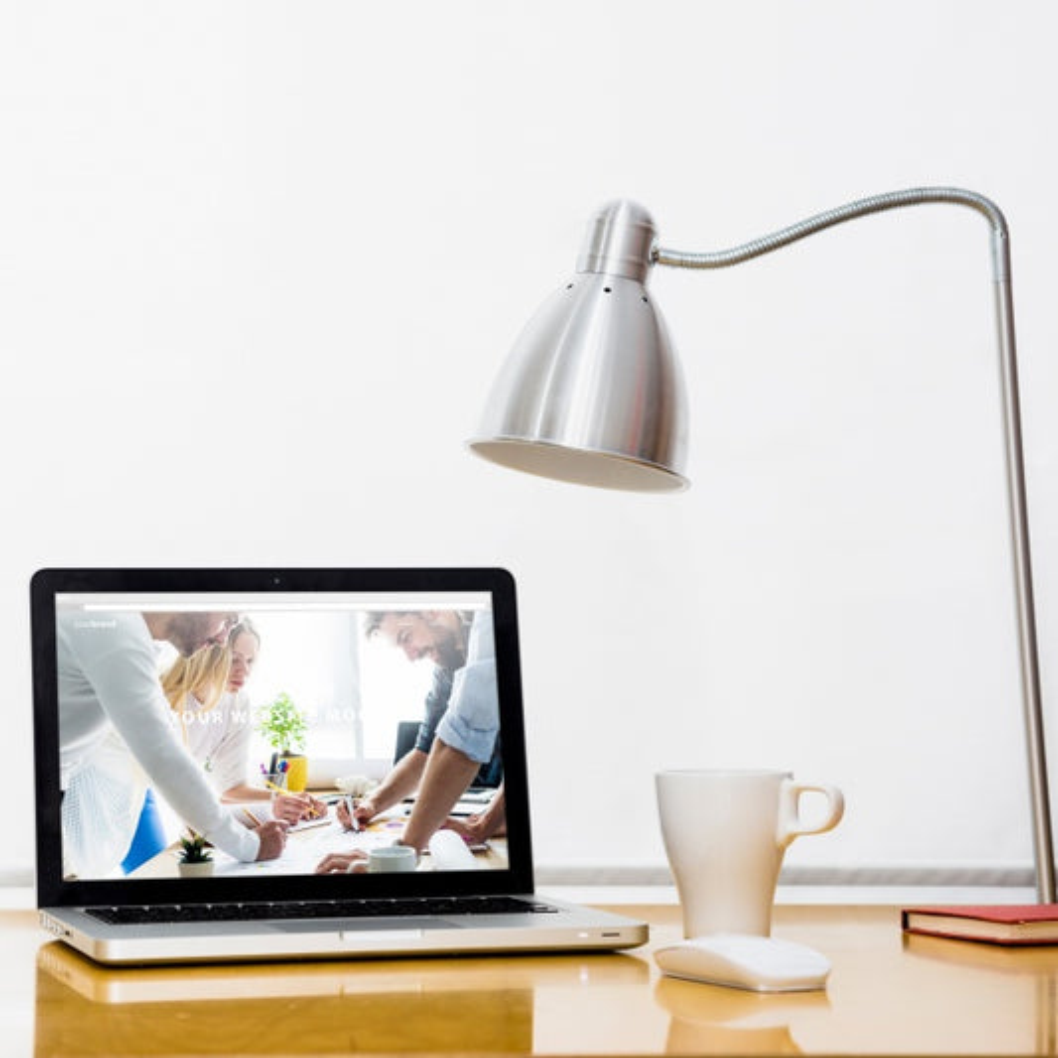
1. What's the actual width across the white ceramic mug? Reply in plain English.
Looks like 11 cm.
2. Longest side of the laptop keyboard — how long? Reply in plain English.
My estimate is 28 cm.
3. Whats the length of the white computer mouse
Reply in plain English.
9 cm.
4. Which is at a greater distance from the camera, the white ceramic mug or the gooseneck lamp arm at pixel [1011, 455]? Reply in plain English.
Probably the gooseneck lamp arm.
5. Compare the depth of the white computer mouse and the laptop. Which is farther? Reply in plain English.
The laptop is deeper.
